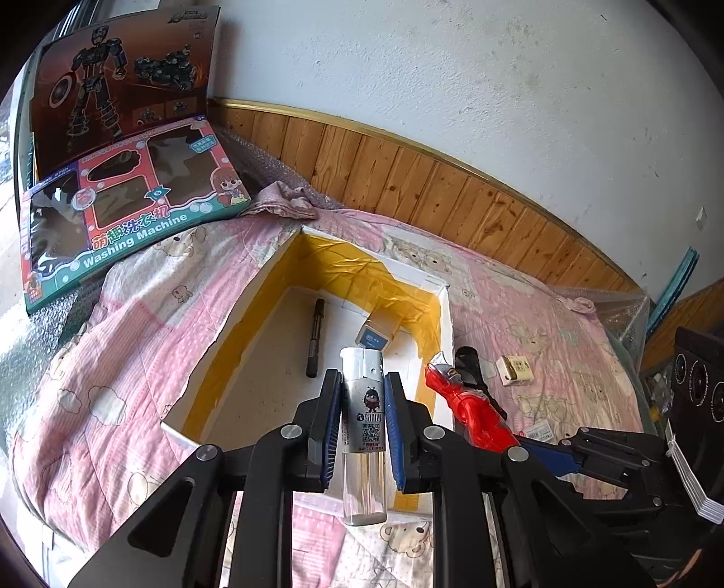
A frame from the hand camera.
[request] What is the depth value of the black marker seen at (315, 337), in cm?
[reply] about 38.2 cm
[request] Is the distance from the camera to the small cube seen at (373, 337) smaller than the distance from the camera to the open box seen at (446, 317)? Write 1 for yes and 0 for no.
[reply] 0
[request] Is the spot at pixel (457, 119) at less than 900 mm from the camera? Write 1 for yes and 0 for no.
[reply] 1
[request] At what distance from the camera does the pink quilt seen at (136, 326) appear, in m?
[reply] about 0.287 m
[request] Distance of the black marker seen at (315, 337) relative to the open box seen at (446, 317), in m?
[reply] about 0.179 m
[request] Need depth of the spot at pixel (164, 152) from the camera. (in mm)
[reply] about 397 mm
